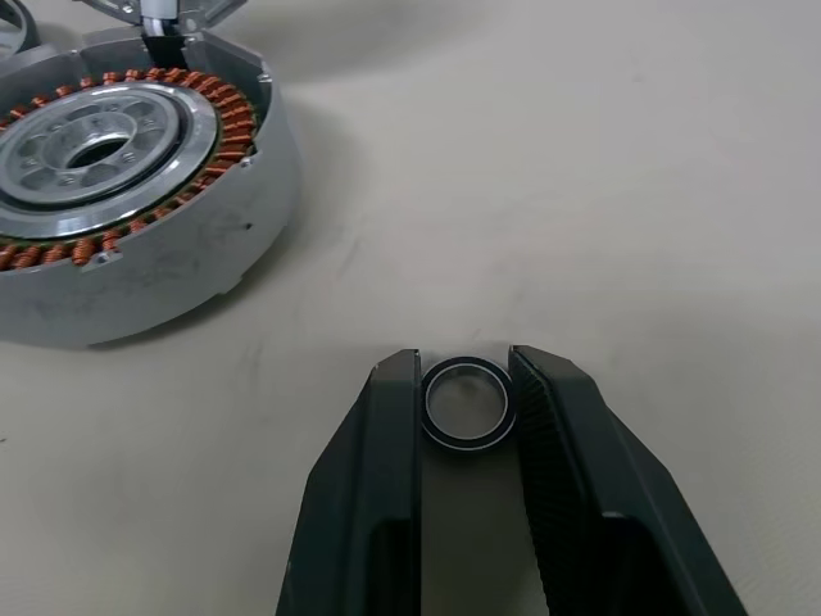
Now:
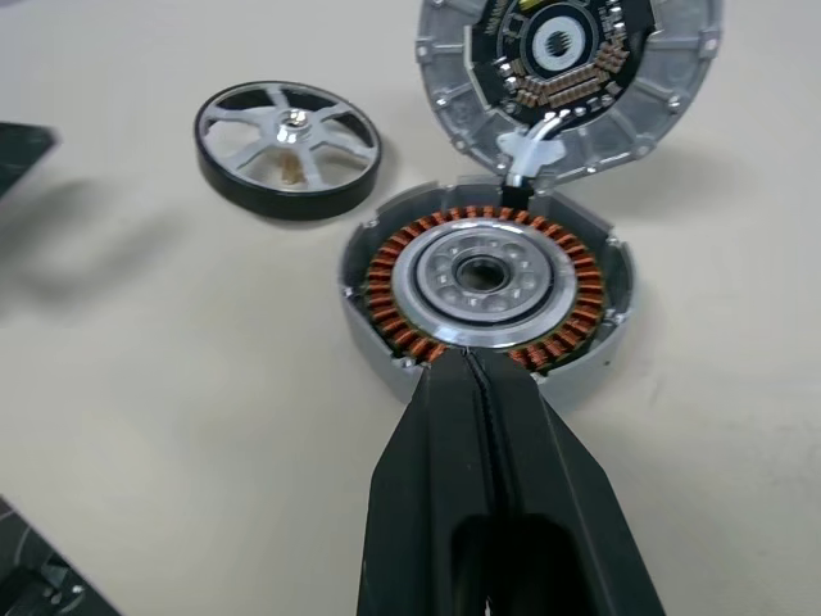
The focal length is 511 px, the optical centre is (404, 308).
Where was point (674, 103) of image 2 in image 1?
out of view
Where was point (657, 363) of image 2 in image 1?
[352, 225]
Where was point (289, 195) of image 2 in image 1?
out of view
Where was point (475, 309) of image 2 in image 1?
[70, 189]
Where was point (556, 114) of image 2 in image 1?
out of view
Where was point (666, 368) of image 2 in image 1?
[363, 228]
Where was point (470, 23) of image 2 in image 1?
out of view
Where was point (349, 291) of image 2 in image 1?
out of view
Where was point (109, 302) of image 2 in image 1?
out of view
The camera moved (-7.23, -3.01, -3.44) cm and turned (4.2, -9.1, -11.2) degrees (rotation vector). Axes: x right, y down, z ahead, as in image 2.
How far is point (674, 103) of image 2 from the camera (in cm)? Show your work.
Same point in image 1: out of view, so can't triangulate
Estimated depth: about 16.3 cm
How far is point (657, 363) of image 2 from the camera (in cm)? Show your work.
Same point in image 1: (352, 225)
Lens distortion: small
Corrected for the turn = (352, 225) rotated by (-4.2, 9.1, 11.2) degrees = (446, 262)
Parallax in x = 446 - 657 = -211 px
Pixels from centre = 446 - 404 = 42 px
Depth = (focal length * move right - pixels from centre * move ahead) / parallax = (511 * (-7.23) - 42 * (-3.44)) / (-211) = (-3694.53 - (-144.48)) / (-211) = -3550.05 / (-211) = 16.8 cm
